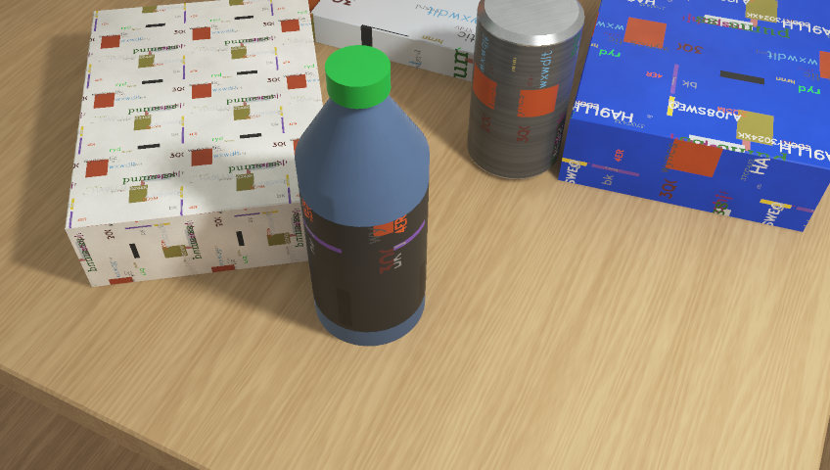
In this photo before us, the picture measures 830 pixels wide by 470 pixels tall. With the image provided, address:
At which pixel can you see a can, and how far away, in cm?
[522,83], 52.8 cm

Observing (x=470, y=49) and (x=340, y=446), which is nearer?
(x=340, y=446)

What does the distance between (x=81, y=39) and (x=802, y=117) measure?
547 millimetres

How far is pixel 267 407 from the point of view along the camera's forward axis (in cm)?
48.1

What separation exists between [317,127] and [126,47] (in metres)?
0.25

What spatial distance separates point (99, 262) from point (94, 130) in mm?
88

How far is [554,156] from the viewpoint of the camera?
0.59m

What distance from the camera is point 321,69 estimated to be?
0.67 m

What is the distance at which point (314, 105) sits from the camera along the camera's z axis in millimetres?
560

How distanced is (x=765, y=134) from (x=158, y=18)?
1.401 ft

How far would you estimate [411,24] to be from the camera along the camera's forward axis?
66.6cm

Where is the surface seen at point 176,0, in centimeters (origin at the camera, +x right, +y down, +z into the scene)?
(-20.4, -20.1, 73.1)

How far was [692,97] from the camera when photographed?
22.28 inches

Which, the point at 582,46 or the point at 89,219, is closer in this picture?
the point at 89,219

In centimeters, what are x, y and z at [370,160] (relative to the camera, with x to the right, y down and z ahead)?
(-2.1, -3.5, 40.5)

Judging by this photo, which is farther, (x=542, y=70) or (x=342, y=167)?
(x=542, y=70)

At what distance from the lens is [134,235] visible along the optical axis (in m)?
0.50

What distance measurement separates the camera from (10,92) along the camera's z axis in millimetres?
652
